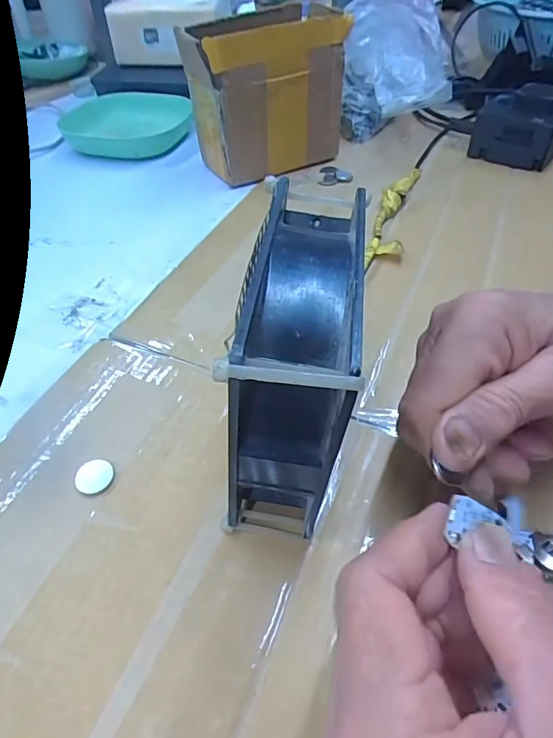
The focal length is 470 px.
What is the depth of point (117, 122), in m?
0.523
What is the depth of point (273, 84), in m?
0.405
